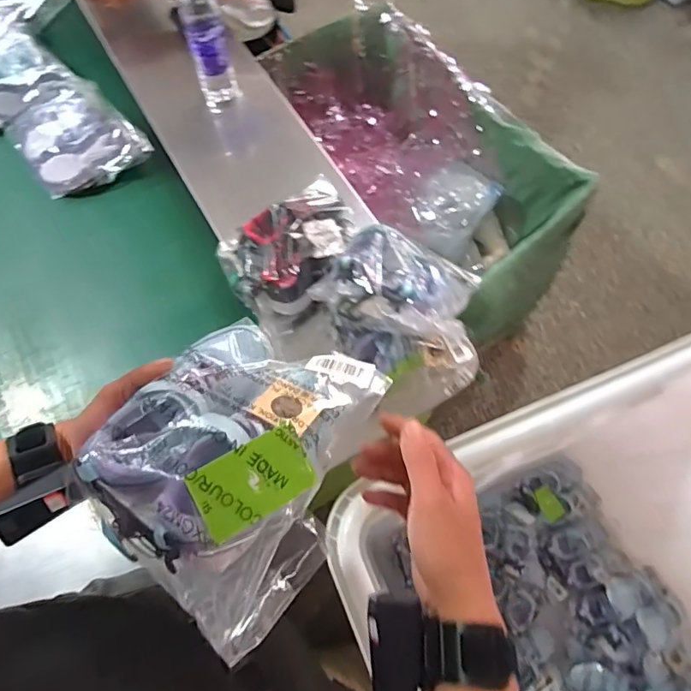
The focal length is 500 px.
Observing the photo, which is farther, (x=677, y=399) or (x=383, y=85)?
(x=383, y=85)

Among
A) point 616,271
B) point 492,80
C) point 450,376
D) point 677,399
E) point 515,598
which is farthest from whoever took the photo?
point 492,80

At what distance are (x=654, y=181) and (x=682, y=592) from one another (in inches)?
51.98

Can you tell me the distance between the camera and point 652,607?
1127 millimetres

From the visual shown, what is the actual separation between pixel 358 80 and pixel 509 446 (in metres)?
1.013

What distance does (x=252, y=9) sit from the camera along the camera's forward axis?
1.137 metres

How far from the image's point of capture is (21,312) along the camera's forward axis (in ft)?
3.421

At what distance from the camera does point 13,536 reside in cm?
37.9

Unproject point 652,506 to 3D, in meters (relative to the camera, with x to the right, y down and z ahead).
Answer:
(0.686, 0.359, 1.152)

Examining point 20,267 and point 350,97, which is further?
point 350,97

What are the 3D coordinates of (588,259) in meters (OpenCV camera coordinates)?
(0.819, -0.292, 1.717)

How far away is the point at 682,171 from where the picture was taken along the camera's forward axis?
183.1cm

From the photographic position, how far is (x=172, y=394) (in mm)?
365

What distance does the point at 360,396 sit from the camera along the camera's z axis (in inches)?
15.43

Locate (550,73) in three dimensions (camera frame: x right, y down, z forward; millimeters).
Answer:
(840, -1119, 2073)

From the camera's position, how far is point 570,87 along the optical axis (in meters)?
2.052

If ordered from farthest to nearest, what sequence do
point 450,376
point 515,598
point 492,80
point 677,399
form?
point 492,80 → point 515,598 → point 677,399 → point 450,376

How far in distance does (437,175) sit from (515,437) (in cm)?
71.8

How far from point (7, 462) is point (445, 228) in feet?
3.243

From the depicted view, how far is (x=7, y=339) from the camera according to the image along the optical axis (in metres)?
1.027

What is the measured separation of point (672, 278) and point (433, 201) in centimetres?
92.7

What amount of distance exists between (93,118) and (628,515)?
1422 mm
